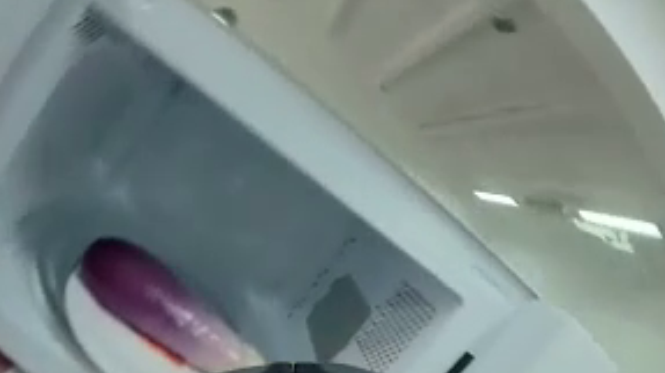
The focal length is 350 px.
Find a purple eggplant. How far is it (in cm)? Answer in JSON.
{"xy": [126, 279], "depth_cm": 22.0}
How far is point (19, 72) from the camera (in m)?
0.14
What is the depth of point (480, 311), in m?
0.19
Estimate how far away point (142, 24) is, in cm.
15.6
